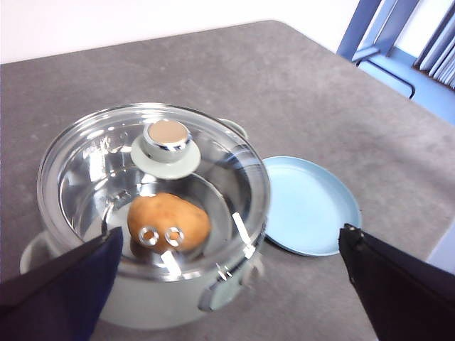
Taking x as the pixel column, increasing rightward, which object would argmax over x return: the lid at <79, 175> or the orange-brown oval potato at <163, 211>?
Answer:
the orange-brown oval potato
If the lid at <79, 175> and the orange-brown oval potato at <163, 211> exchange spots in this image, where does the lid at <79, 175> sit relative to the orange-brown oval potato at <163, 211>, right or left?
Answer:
right
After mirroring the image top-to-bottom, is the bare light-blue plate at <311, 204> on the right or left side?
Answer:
right
